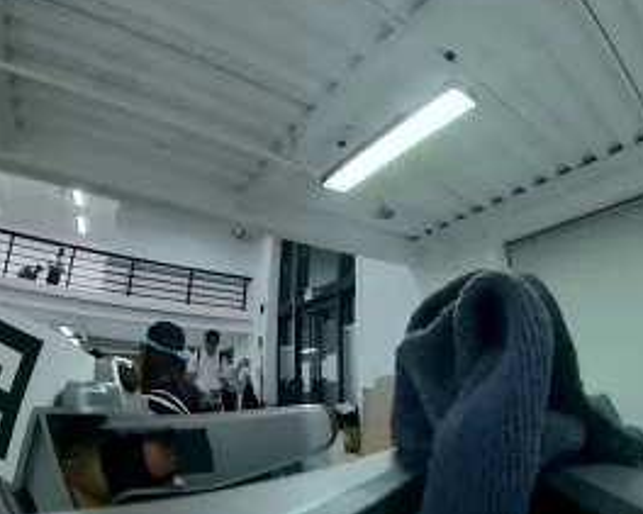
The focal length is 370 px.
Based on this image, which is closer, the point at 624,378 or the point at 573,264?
the point at 624,378

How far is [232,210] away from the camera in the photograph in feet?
11.133

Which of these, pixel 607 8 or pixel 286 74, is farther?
pixel 286 74

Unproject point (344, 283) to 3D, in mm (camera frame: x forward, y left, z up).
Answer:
(6193, -362, -433)

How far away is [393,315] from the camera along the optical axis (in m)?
4.601

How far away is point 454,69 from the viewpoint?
1.902m

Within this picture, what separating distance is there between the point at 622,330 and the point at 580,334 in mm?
384

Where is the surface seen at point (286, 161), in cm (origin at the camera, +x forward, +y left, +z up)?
(257.5, 24.9, 62.3)

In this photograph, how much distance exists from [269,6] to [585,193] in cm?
261.9

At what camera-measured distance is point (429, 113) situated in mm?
1757

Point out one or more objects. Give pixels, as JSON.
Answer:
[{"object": "cloth", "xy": [468, 483]}]

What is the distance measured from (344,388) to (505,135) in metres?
4.685

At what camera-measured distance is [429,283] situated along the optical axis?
408.8cm

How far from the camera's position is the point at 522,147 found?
96.94 inches

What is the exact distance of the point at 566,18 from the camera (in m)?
1.396

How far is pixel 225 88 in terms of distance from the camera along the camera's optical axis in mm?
2299

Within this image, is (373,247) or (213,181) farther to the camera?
(373,247)

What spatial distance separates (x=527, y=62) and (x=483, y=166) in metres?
1.135
